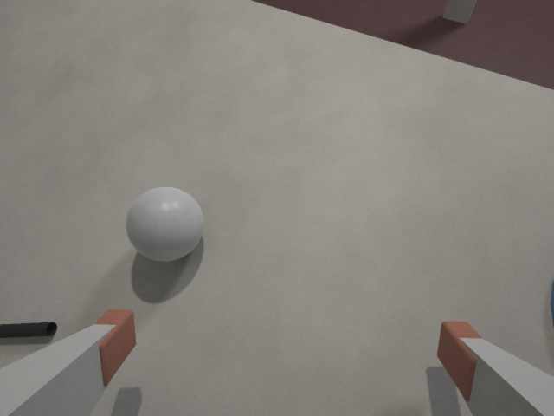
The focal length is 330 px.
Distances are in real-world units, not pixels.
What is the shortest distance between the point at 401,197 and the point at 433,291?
0.142 feet

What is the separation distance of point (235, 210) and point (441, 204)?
0.312ft

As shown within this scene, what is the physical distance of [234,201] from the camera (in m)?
0.164

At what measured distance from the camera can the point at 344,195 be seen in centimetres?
15.6

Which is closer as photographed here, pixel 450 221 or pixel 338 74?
pixel 450 221

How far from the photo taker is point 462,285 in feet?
0.434

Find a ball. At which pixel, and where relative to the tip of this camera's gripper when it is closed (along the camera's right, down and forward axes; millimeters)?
(164,224), offset (-47, -37, 17)

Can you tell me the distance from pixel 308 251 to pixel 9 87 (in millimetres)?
240

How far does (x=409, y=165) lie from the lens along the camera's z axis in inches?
6.19

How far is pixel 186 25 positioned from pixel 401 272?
209 millimetres

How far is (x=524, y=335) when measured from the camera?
0.122m

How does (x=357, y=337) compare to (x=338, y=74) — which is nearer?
(x=357, y=337)

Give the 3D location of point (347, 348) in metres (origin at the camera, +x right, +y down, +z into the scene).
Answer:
(0.028, 0.055, 0.130)

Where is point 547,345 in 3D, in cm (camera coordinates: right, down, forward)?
(9.8, 5.0, 12.0)

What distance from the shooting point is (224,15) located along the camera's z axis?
0.736 ft

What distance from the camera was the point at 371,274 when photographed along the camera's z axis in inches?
5.50

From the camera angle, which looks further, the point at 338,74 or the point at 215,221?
the point at 338,74

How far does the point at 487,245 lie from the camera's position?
137 millimetres
